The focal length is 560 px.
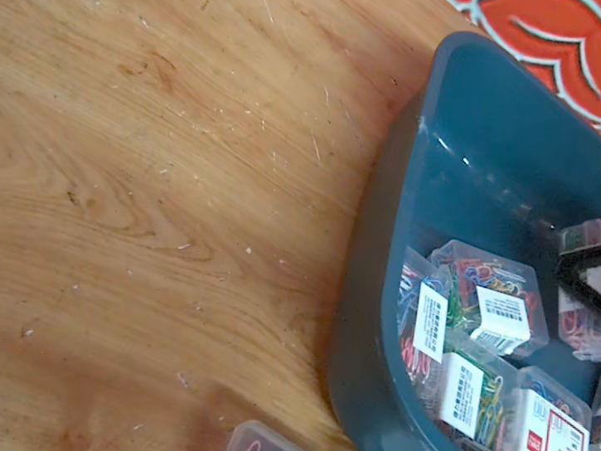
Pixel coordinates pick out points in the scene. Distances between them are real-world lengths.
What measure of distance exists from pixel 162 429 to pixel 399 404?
94 millimetres

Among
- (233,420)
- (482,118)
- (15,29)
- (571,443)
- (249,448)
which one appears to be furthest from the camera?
(482,118)

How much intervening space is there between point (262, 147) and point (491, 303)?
0.149m

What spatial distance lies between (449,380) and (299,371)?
7.4 centimetres

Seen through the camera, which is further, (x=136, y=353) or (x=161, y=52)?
(x=161, y=52)

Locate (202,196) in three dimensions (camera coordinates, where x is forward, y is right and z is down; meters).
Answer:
(0.275, -0.047, -0.013)

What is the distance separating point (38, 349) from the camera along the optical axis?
0.682 feet

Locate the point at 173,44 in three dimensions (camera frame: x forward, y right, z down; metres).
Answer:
(0.308, -0.067, -0.089)

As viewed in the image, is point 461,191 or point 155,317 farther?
point 461,191

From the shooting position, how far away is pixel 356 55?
389 millimetres

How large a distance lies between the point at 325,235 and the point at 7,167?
15.4 centimetres

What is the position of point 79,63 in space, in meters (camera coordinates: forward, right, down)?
(0.272, -0.103, -0.070)

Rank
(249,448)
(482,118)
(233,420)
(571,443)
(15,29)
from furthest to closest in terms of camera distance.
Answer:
(482,118)
(571,443)
(15,29)
(233,420)
(249,448)

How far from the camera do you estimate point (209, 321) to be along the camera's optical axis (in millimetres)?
248

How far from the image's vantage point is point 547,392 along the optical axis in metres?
0.299

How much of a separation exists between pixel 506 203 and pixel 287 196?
0.587 feet

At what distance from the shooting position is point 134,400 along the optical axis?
217 millimetres

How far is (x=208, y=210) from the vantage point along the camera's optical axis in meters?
0.273

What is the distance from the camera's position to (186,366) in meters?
0.234

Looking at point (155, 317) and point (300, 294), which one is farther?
point (300, 294)

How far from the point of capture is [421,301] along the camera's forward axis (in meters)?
0.279

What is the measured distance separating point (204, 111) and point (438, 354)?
0.548ft

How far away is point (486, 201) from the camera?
38.6cm
